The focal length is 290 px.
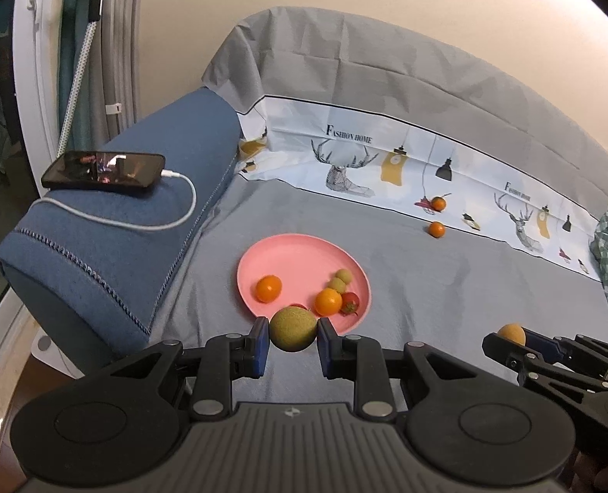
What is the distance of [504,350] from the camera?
16.3 centimetres

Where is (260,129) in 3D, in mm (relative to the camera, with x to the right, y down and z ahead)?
(-100, -277, 635)

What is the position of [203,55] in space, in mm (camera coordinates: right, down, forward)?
(-328, -642, 763)

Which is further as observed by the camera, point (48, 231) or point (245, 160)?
point (245, 160)

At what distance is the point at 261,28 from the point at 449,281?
2.417ft

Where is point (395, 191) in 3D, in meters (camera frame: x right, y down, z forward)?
(0.241, -0.144, 0.719)

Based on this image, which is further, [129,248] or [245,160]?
[245,160]

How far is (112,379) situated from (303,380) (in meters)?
0.296

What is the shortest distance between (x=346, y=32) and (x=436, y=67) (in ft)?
0.837

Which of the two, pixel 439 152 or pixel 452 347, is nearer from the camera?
pixel 452 347

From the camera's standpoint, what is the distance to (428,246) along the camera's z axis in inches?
22.89

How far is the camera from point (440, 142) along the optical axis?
0.709 metres

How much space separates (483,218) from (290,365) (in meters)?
0.709

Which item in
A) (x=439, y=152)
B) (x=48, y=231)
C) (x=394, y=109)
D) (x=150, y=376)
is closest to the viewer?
(x=150, y=376)

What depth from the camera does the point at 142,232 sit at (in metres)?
0.278

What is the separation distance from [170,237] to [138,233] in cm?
6.8

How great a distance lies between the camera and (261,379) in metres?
0.314

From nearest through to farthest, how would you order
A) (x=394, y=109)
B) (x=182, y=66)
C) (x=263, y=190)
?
1. (x=263, y=190)
2. (x=394, y=109)
3. (x=182, y=66)

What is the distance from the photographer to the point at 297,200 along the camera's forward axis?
60.7 centimetres

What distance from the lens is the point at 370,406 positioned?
0.060 m

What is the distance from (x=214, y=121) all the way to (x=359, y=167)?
15.42 inches

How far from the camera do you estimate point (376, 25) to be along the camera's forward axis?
571 mm

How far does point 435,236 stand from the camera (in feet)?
1.971
